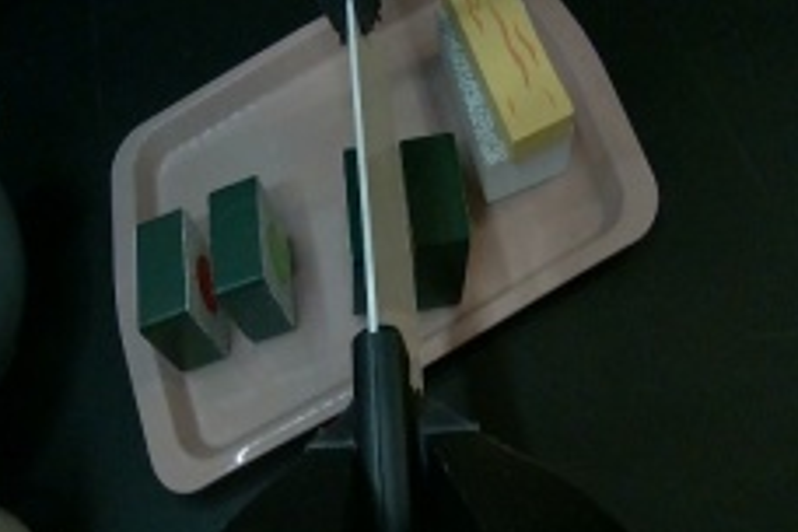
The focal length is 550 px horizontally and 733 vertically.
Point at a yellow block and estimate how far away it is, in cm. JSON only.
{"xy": [530, 99], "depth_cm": 25.0}
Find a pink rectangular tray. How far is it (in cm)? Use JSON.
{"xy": [281, 117], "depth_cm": 31.8}
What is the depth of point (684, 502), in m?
0.22
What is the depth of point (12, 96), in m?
0.37
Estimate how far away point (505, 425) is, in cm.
24.5
